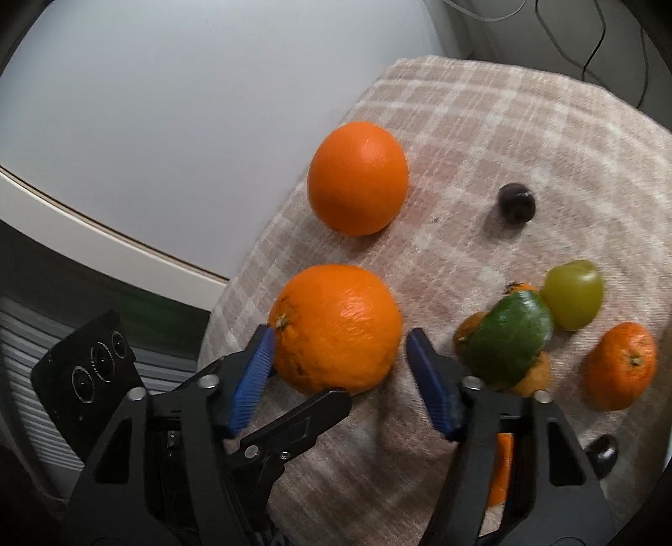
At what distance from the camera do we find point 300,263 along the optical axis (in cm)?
20.0

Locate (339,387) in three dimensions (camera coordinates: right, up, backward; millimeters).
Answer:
(1, -53, -103)

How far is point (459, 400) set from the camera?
68mm

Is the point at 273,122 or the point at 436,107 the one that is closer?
the point at 436,107

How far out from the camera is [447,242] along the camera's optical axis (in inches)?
5.52

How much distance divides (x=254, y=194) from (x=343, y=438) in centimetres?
23.4

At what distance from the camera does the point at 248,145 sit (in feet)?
0.734

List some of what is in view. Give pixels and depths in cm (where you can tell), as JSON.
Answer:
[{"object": "pink checked cloth", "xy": [504, 126], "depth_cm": 13.8}, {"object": "green citrus", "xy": [508, 336], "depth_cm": 8.5}, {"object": "white table", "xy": [126, 105]}, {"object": "green grape", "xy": [573, 294]}, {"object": "large orange", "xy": [336, 328], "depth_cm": 10.8}, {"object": "dark grape", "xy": [517, 202], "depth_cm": 10.8}]

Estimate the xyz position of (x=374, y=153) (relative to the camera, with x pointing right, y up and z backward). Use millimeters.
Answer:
(20, 62, -132)

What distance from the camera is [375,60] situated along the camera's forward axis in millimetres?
252

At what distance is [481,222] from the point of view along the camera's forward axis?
132mm

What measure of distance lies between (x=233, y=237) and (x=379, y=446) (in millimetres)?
237

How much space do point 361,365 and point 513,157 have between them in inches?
6.13

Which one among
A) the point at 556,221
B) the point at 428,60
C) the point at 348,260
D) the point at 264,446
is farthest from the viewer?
the point at 428,60

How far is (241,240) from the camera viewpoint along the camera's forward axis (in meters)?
0.269

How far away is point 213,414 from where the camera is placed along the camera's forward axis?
0.201ft

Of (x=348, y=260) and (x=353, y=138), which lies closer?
(x=353, y=138)

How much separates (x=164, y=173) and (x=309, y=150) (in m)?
0.157
